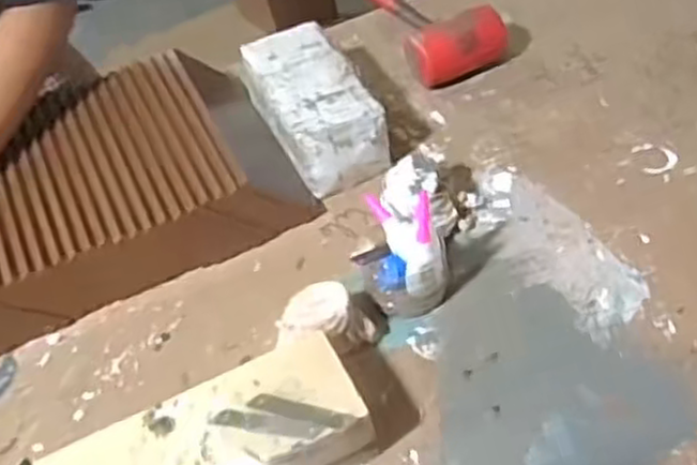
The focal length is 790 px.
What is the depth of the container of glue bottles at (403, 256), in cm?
81.8
